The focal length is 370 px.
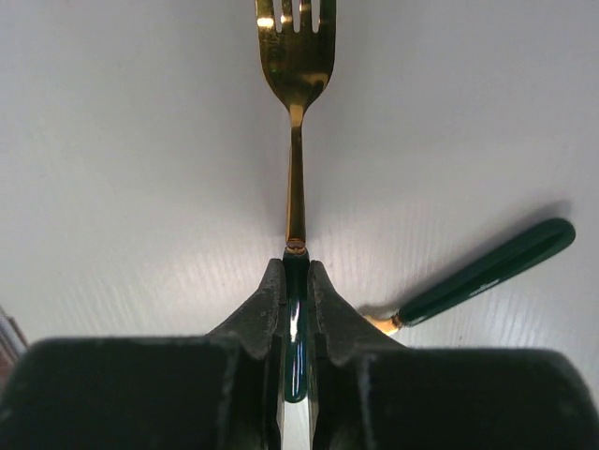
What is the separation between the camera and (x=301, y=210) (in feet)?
0.455

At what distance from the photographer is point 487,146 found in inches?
5.58

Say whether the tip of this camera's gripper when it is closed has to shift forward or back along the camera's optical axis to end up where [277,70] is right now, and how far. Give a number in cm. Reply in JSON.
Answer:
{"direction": "back", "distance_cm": 3.1}

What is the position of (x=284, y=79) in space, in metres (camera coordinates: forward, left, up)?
(0.120, 0.006, 0.048)

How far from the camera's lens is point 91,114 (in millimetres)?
136

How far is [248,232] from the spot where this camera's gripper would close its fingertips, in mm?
27

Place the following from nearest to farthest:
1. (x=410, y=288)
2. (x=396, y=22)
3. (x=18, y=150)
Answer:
(x=396, y=22), (x=18, y=150), (x=410, y=288)

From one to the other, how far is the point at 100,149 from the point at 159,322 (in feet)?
0.293

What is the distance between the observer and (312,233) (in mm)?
160

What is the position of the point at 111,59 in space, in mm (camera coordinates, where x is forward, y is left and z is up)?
(127, 67, 58)

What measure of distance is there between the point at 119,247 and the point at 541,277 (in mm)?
196

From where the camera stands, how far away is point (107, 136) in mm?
140

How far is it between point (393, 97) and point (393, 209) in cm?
4.5

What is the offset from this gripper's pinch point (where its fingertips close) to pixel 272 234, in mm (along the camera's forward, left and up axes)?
(11, 11, 12)

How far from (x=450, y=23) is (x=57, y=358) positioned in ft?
0.459

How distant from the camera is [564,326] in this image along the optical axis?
186mm

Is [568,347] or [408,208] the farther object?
[568,347]

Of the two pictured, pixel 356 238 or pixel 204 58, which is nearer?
pixel 204 58

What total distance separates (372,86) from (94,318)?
0.170 m

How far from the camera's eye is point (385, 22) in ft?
0.399

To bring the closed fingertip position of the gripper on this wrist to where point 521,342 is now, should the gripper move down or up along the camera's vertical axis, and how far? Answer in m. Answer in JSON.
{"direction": "down", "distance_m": 0.045}

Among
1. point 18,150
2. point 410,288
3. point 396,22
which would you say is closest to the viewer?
point 396,22

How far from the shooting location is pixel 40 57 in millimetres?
127

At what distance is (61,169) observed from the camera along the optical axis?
0.146 m

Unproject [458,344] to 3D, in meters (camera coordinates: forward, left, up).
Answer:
(0.192, -0.082, -0.063)

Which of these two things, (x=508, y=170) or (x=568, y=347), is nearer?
(x=508, y=170)

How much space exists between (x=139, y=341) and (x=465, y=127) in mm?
138
